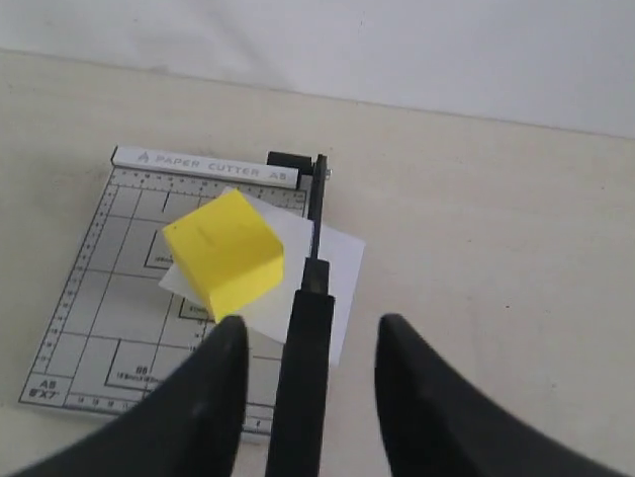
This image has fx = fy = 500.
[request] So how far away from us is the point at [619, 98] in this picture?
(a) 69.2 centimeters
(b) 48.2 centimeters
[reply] b
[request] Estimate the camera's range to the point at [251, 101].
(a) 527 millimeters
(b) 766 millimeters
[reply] a
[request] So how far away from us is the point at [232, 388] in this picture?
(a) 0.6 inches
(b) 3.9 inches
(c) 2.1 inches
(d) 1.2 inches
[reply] b
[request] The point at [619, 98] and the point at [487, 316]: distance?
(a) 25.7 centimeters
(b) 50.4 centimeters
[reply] a
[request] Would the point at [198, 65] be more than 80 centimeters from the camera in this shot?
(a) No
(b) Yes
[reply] a
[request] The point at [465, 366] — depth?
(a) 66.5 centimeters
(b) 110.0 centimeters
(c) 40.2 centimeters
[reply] c
